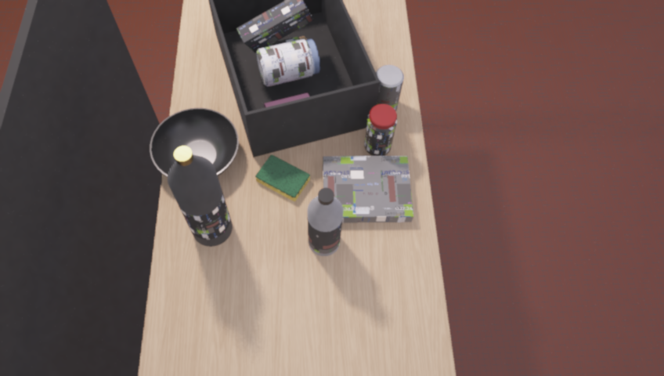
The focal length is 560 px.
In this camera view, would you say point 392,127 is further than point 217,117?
No

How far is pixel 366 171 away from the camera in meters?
1.263

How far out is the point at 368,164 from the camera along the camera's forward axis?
4.177ft

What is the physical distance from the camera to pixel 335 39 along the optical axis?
57.50 inches

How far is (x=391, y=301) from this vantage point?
115.5cm

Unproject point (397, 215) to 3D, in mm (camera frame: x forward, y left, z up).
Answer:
(1214, -142, -60)

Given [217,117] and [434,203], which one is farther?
[434,203]

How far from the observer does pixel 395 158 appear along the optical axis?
1282mm

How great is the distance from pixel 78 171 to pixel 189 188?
52.8cm

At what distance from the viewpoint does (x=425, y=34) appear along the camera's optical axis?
2550 mm

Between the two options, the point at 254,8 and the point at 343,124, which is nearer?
the point at 343,124

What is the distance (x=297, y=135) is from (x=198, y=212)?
0.335 metres

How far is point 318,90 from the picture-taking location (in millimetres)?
1402

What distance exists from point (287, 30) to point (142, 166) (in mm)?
833

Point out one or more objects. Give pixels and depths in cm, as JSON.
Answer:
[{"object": "sponge", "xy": [283, 178], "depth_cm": 125.7}, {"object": "jar", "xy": [380, 130], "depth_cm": 122.0}, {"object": "bottle", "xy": [324, 223], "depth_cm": 105.8}]

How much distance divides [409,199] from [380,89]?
0.865ft

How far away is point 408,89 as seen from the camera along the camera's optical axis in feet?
4.644

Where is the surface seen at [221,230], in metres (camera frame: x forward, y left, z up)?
(1.160, 0.229, -0.089)
